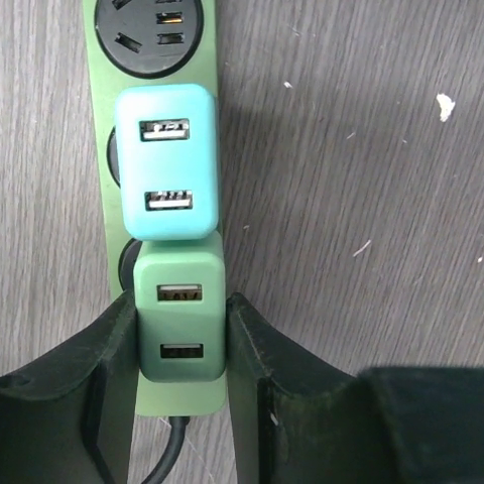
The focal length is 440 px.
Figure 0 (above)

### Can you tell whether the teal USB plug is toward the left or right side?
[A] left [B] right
A

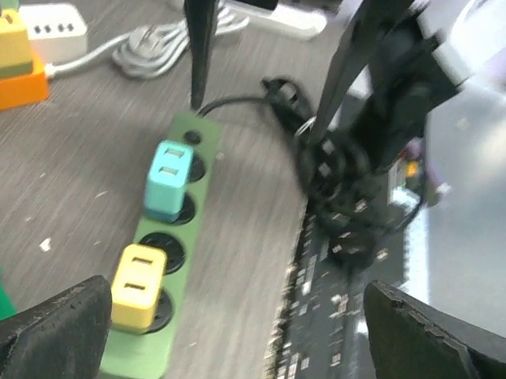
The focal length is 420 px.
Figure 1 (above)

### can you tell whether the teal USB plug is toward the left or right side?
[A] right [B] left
B

